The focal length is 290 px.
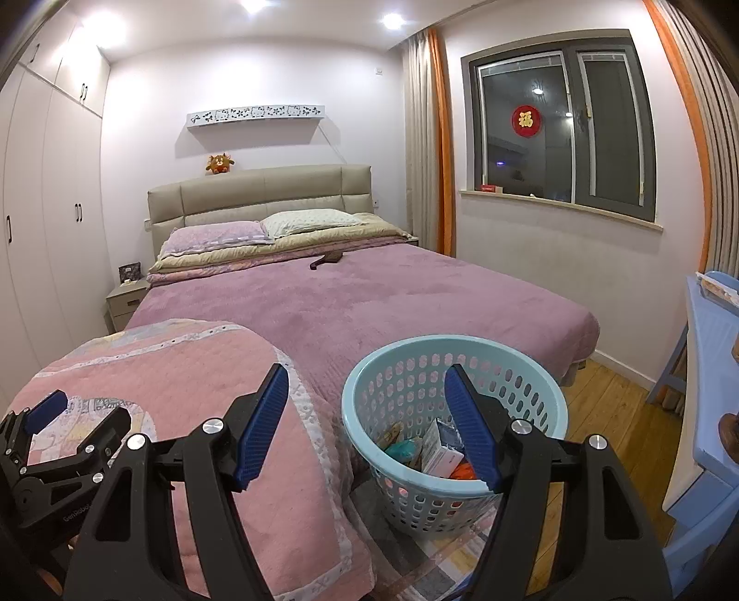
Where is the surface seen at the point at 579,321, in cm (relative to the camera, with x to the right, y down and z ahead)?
(80.9, 8.2, 87.8)

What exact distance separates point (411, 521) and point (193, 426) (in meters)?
0.292

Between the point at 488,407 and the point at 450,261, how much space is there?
1534mm

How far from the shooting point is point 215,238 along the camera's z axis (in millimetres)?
1521

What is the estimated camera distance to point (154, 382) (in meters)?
0.283

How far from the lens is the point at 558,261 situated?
5.084 feet

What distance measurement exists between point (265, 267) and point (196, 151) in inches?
52.73

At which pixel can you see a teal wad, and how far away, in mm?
[401,450], 362 mm

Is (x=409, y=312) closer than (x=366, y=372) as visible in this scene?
No

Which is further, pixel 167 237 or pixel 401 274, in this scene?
pixel 167 237

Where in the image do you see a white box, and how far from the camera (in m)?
(442, 456), 0.336 m

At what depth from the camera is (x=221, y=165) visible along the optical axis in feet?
6.114

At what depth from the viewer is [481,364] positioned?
0.410 m

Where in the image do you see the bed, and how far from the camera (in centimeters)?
[351, 296], 108.1 centimeters

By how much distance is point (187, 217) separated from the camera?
69.74 inches

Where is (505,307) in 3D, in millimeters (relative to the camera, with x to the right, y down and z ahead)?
(490, 26, 943)

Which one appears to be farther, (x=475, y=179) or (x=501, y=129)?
(x=475, y=179)

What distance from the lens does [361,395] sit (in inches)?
13.46

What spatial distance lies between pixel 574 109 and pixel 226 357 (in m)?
2.210

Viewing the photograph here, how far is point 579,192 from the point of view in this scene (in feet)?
4.524

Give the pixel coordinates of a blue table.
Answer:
[707,370]

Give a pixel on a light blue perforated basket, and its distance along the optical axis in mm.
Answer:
[527, 379], 347 mm
